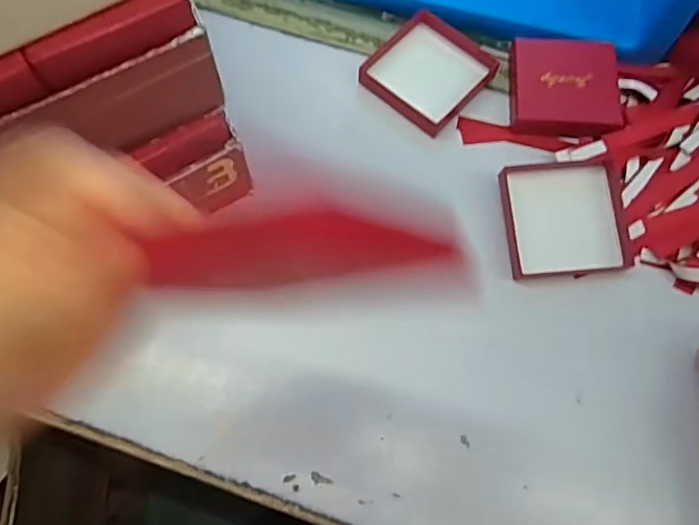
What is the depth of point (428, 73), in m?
0.493
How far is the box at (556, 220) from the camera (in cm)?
45.2
